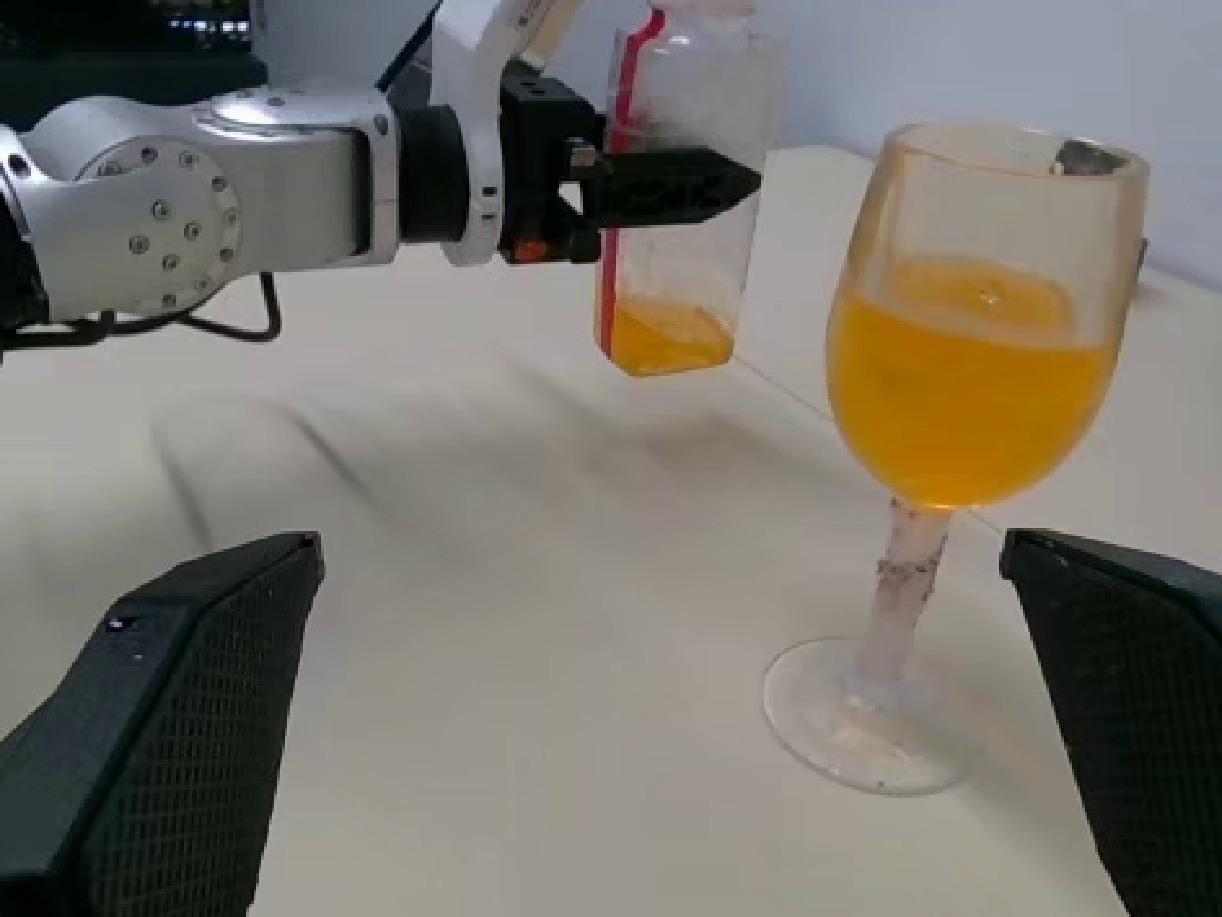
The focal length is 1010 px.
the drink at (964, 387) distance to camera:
8.9 inches.
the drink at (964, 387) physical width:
2.4 inches.
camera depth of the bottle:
13.8 inches.
